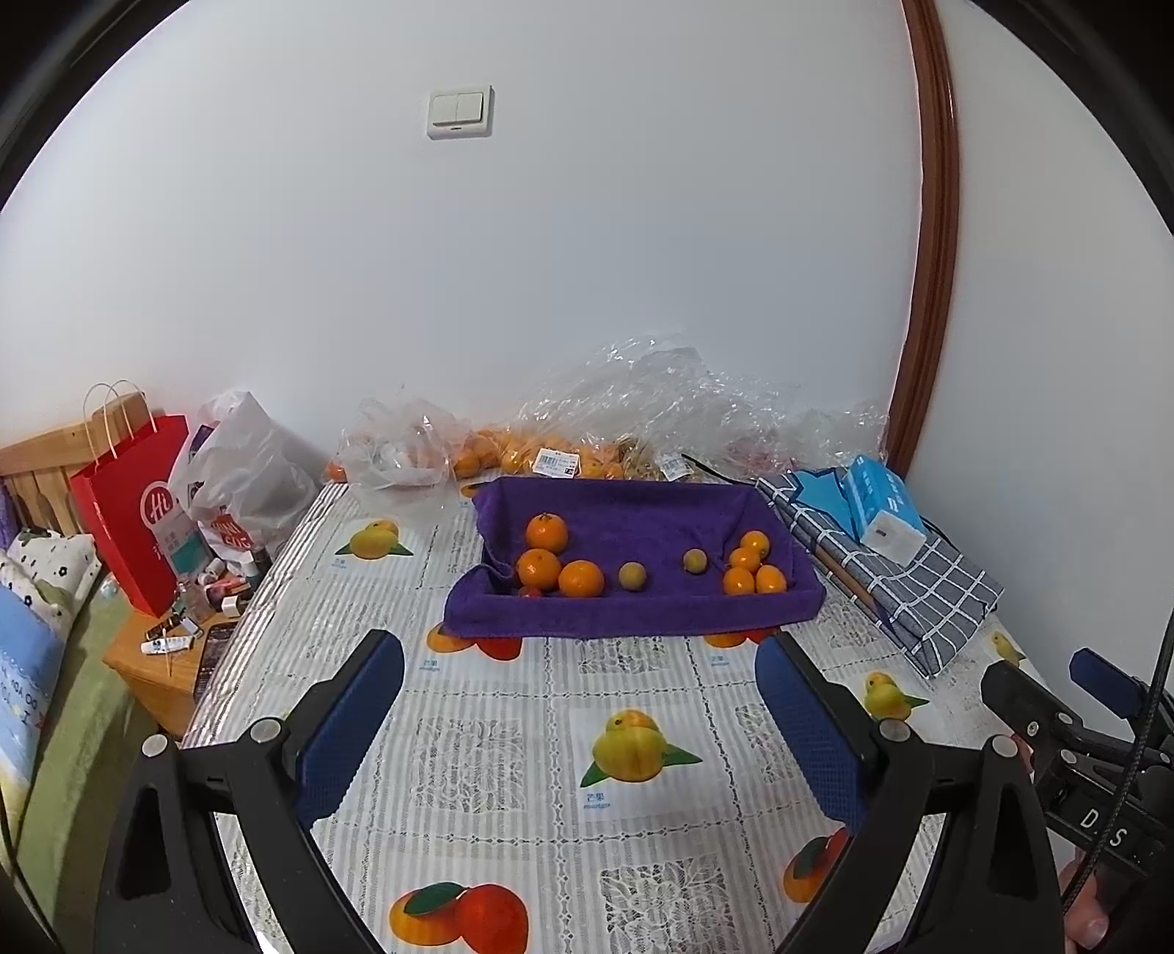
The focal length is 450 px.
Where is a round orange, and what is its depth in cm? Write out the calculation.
Pixel: (580, 577)
Endpoints: (558, 578), (604, 578)
Span in the image = 604 - 558 = 46 px
True span ≈ 4.1 cm
Distance = focal length · true span / span in the image = 450 · 4.1 / 46 = 40.1 cm
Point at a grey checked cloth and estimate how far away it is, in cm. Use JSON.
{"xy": [935, 601], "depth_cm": 40.8}
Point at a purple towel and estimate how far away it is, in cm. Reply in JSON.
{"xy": [617, 521], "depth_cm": 53.2}
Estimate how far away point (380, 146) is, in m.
0.436
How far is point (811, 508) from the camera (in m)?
0.508
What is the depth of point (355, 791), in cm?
23.6
